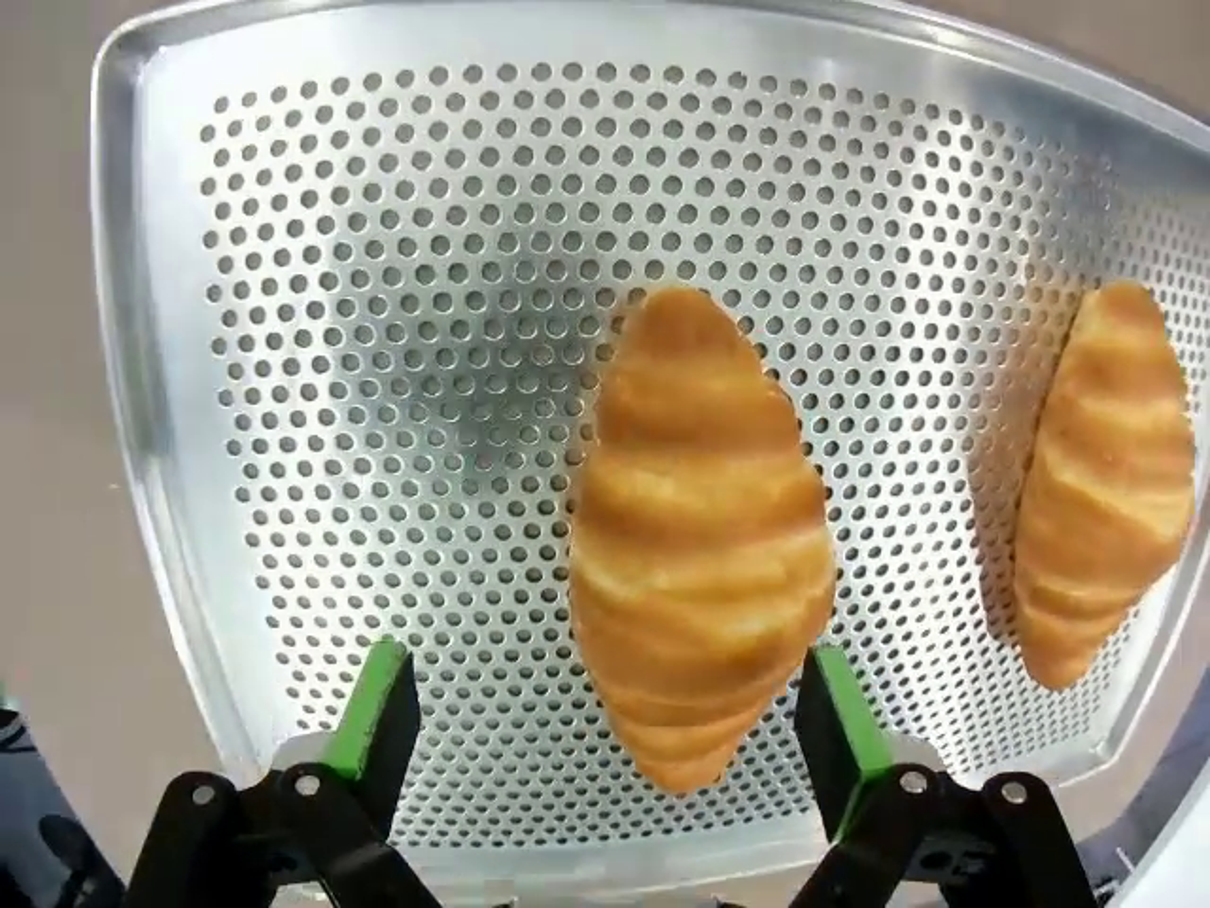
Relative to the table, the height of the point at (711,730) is 4 cm.
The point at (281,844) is 11 cm above the table.
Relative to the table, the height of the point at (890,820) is 12 cm.
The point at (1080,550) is 4 cm above the table.
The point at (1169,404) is 4 cm above the table.
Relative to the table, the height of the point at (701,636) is 5 cm.
